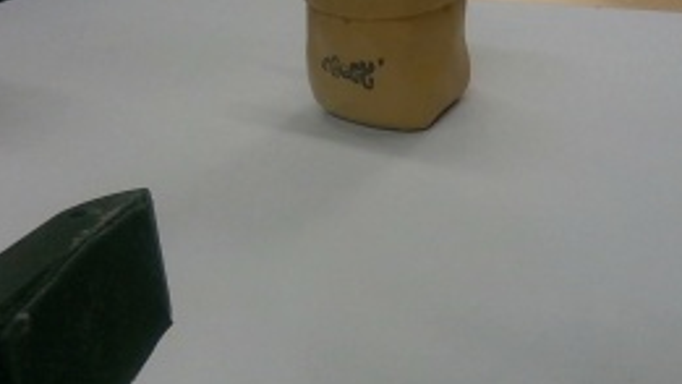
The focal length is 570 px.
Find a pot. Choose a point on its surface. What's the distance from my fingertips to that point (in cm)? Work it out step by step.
Where the fingertips would meet: pixel (451, 254), depth ~ 11.2 cm
Pot: pixel (385, 32), depth ~ 25.7 cm
Forward = object depth - fingertip depth = 25.7 - 11.2 = 14.5 cm
Right of the fingertips ~ -1.8 cm
Down from the fingertips ~ -9.2 cm
Straight-line distance = sqrt(forward**2 + right**2 + down**2) = sqrt(14.5**2 + (-1.8)**2 + (-9.2)**2) = 17.3 cm
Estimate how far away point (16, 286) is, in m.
0.061
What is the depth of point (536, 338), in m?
0.176
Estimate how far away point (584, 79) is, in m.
0.312
